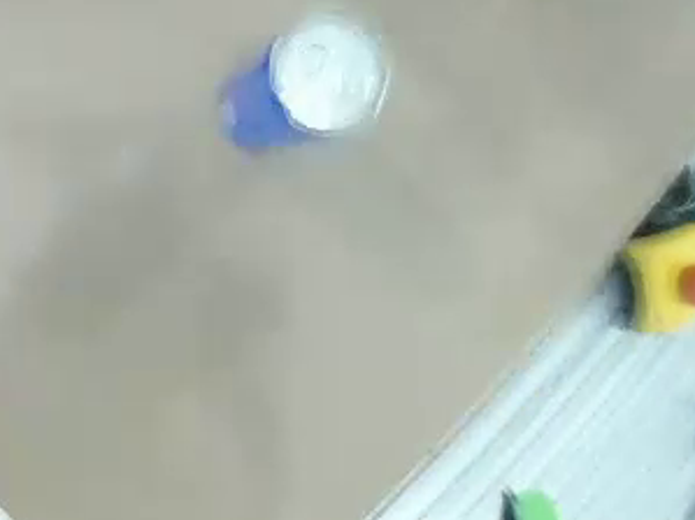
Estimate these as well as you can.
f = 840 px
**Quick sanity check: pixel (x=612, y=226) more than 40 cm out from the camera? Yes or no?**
yes

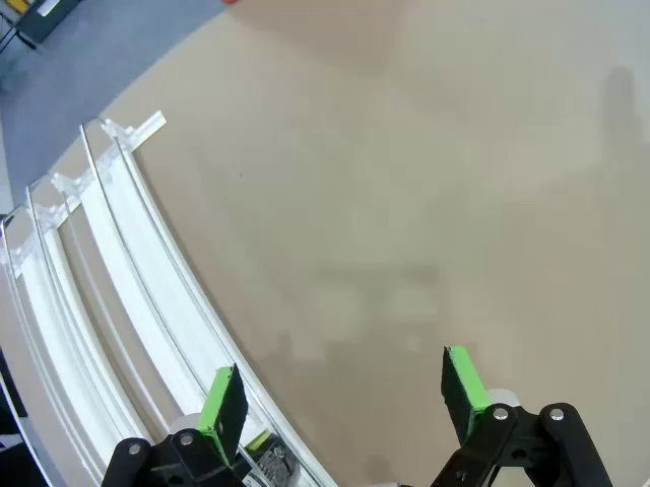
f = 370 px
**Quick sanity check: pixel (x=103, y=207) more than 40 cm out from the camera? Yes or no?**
no

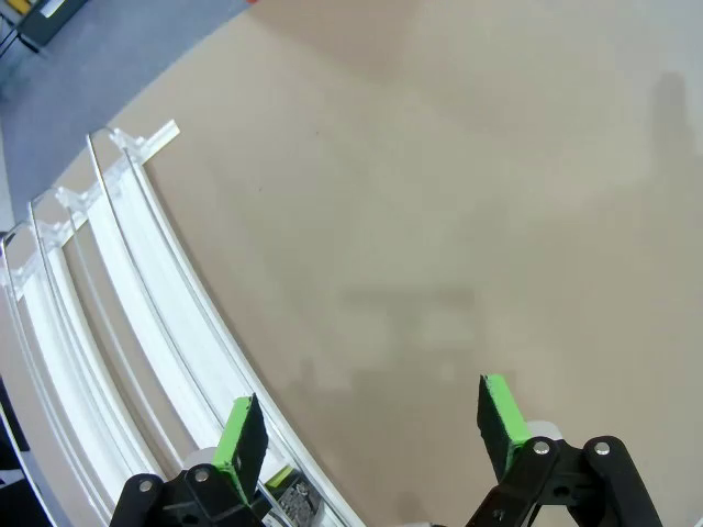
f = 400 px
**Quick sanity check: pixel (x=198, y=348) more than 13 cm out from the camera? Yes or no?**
yes

